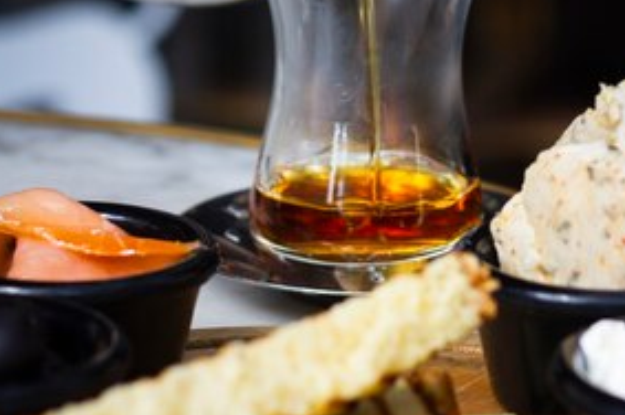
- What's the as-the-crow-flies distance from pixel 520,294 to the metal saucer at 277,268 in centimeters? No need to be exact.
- 11 centimetres
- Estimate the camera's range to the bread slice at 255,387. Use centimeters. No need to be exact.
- 65 centimetres
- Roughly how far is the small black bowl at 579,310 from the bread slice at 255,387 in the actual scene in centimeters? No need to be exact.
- 8 centimetres
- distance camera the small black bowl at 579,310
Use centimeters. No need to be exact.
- 69 centimetres
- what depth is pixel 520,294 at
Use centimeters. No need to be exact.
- 70 centimetres
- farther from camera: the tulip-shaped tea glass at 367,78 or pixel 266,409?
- the tulip-shaped tea glass at 367,78
